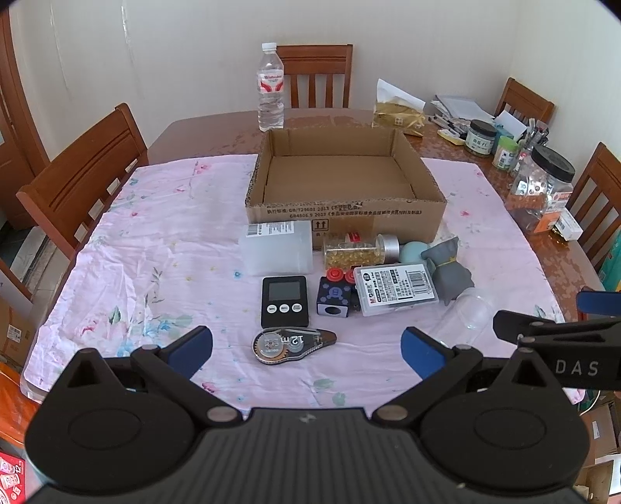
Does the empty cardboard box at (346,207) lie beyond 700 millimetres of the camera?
No
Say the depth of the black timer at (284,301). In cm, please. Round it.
32 centimetres
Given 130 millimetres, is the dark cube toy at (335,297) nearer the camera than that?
No
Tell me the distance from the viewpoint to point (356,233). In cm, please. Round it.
34 centimetres
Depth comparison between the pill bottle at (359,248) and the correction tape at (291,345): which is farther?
The pill bottle
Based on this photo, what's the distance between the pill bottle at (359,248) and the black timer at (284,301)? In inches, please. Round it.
4 inches
